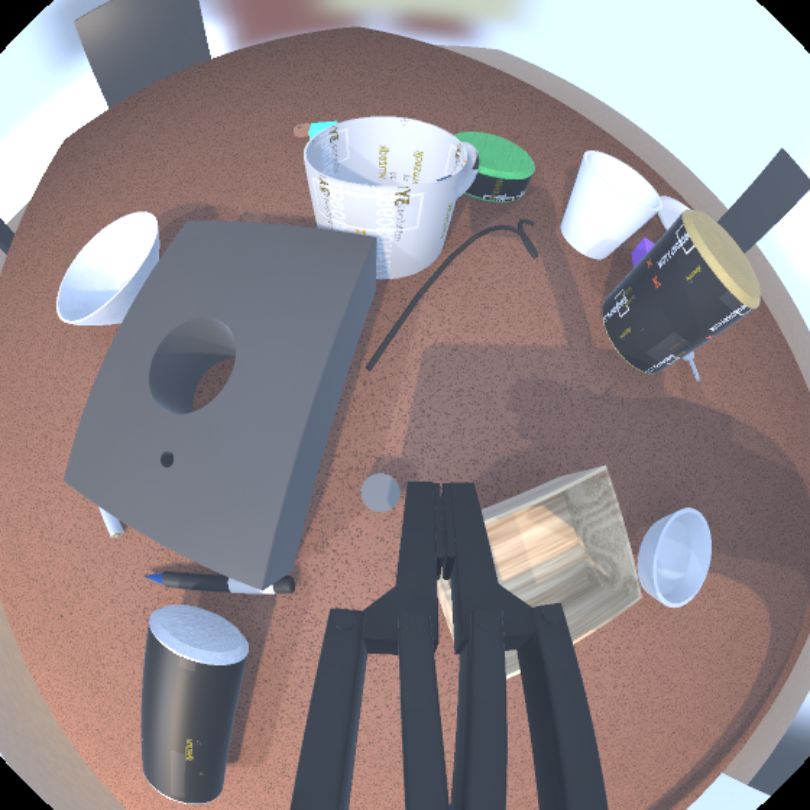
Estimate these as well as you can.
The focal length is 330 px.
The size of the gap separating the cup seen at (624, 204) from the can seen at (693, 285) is 28 millimeters.
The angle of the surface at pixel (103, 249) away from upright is 26°.
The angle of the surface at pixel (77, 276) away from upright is 25°.
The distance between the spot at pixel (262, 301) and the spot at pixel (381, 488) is 109 millimeters.
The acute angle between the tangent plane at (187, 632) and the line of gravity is 0°.
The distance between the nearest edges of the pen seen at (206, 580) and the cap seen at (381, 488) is 55 millimeters.
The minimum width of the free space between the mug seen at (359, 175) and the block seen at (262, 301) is 6 millimeters.
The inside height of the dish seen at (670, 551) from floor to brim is 16 millimeters.
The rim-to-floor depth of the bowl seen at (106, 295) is 44 millimeters.
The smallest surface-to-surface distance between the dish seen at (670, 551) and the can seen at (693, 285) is 102 millimeters.
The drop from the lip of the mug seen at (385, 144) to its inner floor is 71 millimeters.
